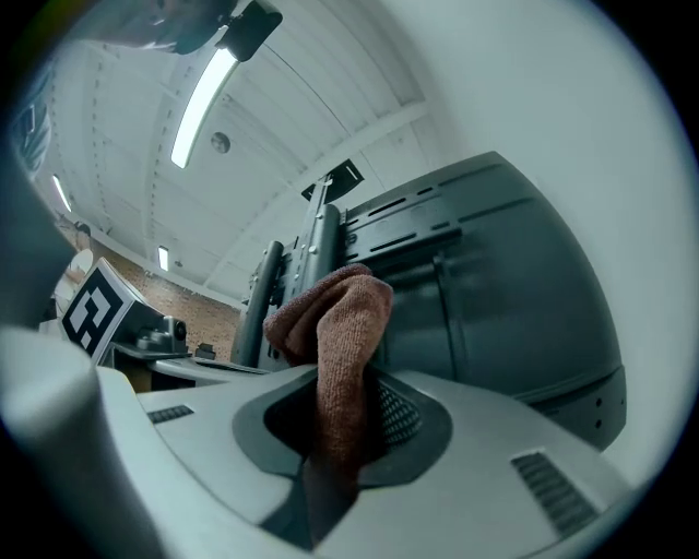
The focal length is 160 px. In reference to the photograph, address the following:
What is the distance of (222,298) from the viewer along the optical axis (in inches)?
158.17

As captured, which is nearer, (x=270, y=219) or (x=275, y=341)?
(x=275, y=341)

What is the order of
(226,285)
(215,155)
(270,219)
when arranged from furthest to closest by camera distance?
1. (226,285)
2. (270,219)
3. (215,155)

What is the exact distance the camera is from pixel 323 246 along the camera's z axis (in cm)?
28.7

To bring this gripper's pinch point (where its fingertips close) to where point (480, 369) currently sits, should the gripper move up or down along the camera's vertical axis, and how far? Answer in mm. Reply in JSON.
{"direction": "down", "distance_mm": 74}

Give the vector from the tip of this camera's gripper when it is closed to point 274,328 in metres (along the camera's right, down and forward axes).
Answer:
(-0.046, -0.017, 0.002)

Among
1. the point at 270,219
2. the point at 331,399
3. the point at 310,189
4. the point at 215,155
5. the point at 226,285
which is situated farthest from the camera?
the point at 226,285

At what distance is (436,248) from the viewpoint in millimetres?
226

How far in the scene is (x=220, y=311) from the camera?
12.744 ft

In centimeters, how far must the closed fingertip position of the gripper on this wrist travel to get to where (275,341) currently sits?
4.6

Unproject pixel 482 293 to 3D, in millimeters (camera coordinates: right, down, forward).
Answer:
(210, 24, 217)

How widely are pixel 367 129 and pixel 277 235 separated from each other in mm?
1896

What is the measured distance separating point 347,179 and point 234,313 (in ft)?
17.024

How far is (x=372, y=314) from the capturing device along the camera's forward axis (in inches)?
3.84

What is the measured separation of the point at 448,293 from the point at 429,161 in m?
1.782

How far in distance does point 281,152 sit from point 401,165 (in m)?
1.224

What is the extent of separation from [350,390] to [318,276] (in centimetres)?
20.0

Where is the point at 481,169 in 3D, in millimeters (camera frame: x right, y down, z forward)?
(330, -271, 299)

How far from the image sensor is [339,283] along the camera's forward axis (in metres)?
0.109

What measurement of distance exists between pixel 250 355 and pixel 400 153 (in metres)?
1.876

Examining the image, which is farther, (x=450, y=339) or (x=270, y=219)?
(x=270, y=219)

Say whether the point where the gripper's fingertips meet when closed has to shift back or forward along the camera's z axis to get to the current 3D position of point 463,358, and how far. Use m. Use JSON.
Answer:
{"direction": "forward", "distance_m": 0.088}

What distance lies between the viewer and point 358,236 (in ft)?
1.011

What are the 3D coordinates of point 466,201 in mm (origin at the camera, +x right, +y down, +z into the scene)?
(257, -168, 295)

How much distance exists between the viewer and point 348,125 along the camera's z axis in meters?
1.139

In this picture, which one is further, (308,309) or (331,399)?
(308,309)

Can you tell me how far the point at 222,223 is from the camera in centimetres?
209.2
